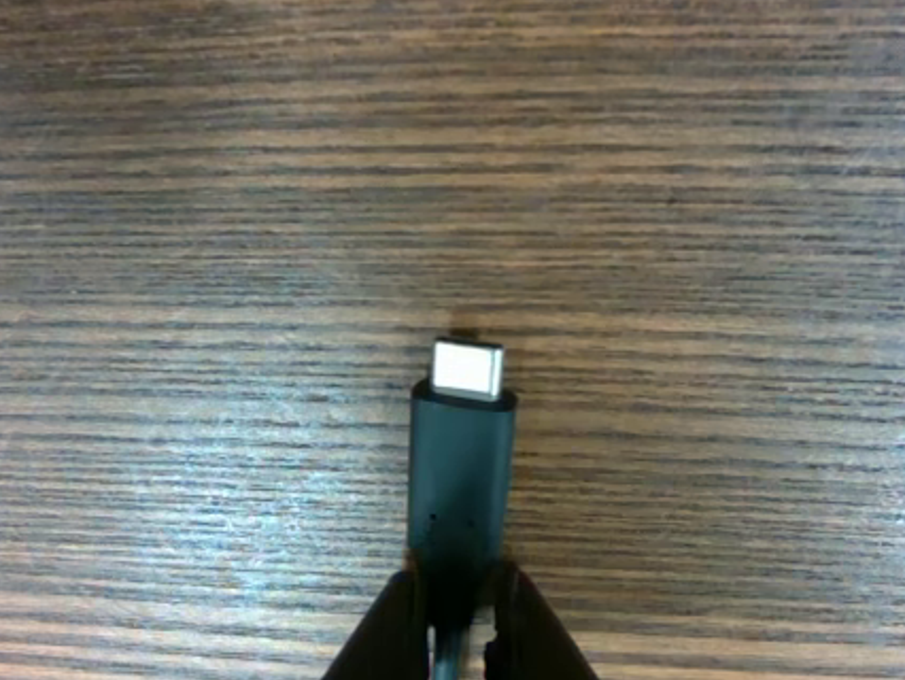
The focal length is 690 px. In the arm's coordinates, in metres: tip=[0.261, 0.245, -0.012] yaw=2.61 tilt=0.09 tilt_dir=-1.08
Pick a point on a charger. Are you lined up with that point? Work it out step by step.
Charger: at (464, 481)
Where the gripper would land: (461, 603)
Error right in the picture: about 0.001 m
Error up in the picture: about 0.020 m
Picture right, in the arm's axes = (cos(yaw), sin(yaw)) = (cos(2.61), sin(2.61)) = (-0.862, 0.507)
Picture up, in the arm's axes = (-sin(yaw), cos(yaw)) = (-0.507, -0.862)
Move = error right * picture right + error up * picture up = 0.001 * (-0.862, 0.507) + 0.020 * (-0.507, -0.862) = (-0.011, -0.017) m
New position = tip + move = (0.261, 0.245) + (-0.011, -0.017) = (0.250, 0.228) m
Length of the move = sqrt((-0.011)^2 + (-0.017)^2) = 0.02025 m
Lined up (within 0.02 m)? 0.02025 >= 0.02, so no
